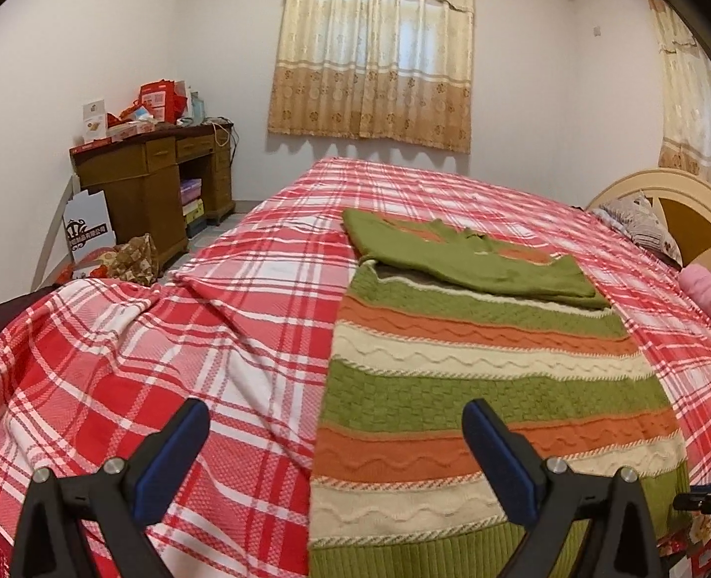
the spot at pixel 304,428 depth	17.4 centimetres
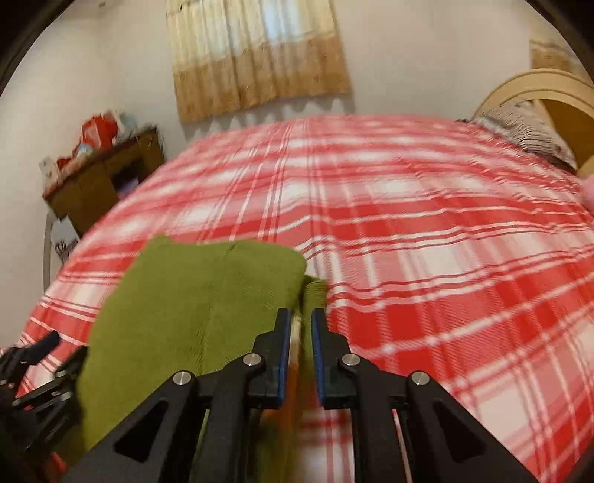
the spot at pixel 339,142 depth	57.2 centimetres
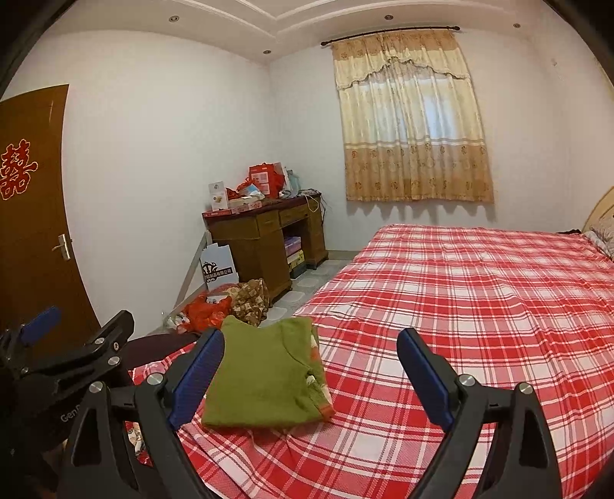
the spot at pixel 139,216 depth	129.6 centimetres
